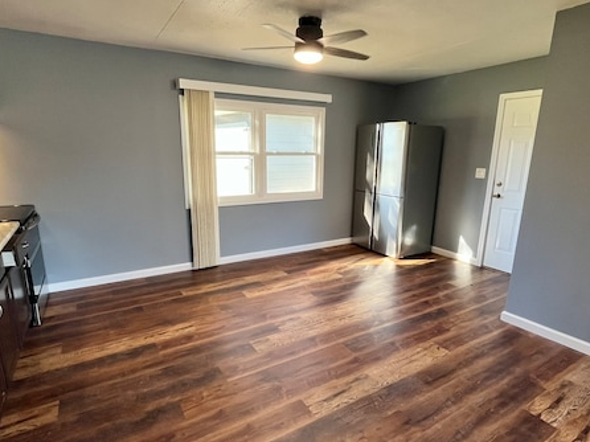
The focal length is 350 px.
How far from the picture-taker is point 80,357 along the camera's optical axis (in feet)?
7.93

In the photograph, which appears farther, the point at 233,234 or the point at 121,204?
the point at 233,234

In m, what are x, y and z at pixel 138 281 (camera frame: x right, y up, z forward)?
(-1.73, -0.67, 3.81)

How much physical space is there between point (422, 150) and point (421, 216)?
897 mm

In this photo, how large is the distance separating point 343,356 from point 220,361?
34.5 inches

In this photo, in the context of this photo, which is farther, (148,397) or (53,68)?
(53,68)

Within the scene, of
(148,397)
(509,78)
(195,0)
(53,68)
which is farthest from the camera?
(509,78)

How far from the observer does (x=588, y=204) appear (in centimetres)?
241

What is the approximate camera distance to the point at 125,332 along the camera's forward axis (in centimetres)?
275

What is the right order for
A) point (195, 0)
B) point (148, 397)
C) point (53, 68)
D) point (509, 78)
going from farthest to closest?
point (509, 78), point (53, 68), point (195, 0), point (148, 397)

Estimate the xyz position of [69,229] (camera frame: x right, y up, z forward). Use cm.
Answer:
(-225, -9, 346)

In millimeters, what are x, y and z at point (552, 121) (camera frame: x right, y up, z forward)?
(1877, 721, 2536)

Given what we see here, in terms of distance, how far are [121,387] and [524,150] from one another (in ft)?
14.7

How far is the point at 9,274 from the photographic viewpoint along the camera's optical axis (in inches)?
87.6

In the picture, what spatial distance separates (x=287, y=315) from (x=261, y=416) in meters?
1.18

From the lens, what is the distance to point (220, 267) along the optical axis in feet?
14.1

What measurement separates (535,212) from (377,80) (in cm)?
312

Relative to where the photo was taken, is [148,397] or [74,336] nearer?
[148,397]

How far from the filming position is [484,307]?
128 inches

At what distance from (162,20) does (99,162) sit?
153cm

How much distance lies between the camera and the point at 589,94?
2346 mm

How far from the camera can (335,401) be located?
2.03 metres

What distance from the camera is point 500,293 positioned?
3587 mm
